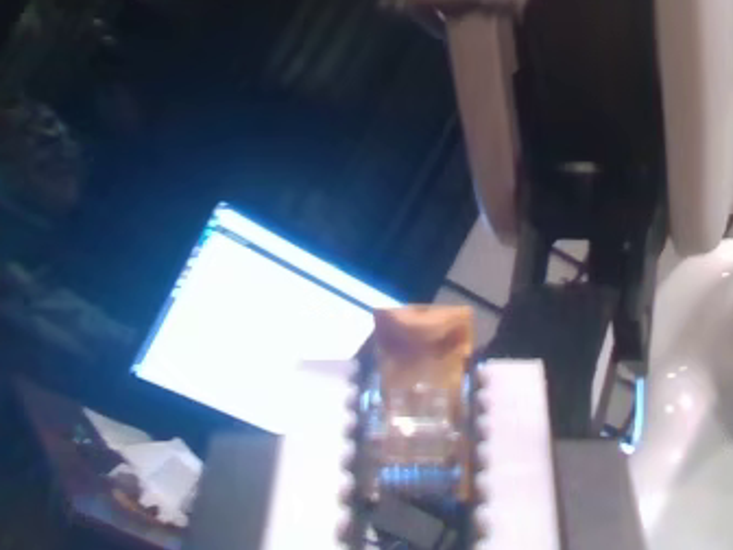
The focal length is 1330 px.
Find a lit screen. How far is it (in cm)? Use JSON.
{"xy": [260, 326], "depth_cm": 220.4}
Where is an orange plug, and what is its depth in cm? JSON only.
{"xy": [411, 407], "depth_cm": 12.7}
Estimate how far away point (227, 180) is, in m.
3.148
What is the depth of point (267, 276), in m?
2.211
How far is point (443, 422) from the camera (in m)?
0.125
